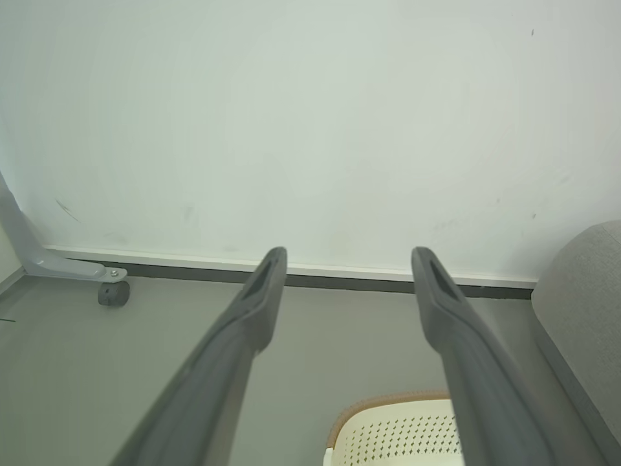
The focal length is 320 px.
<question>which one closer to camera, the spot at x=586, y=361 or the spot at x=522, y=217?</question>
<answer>the spot at x=586, y=361</answer>
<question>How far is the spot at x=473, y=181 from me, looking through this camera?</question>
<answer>approx. 620 millimeters</answer>
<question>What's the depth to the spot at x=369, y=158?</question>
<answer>approx. 611 millimeters</answer>
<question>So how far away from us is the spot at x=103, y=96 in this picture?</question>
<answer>approx. 583 millimeters</answer>
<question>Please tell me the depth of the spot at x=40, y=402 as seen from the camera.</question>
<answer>approx. 538 millimeters</answer>
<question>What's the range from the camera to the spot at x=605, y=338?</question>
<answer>approx. 429 millimeters</answer>
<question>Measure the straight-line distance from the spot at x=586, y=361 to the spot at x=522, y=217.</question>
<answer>approx. 322 millimeters</answer>
